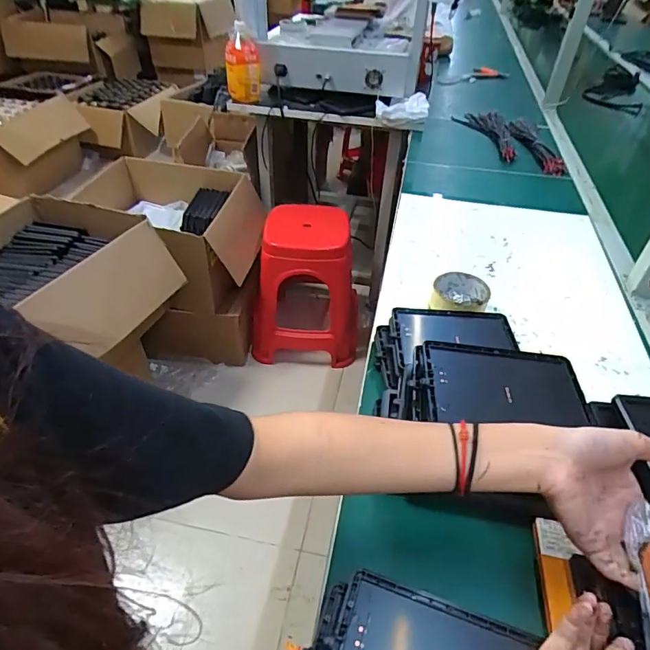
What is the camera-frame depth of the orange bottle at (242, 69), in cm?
136.0
